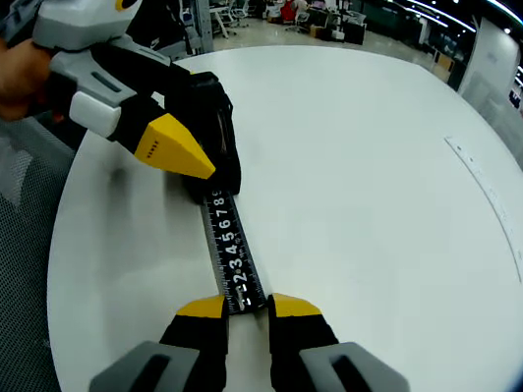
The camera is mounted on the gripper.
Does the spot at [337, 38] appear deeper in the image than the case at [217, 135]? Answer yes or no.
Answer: yes
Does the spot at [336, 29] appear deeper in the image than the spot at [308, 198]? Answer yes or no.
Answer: yes
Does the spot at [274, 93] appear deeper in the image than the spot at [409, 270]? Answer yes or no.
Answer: yes
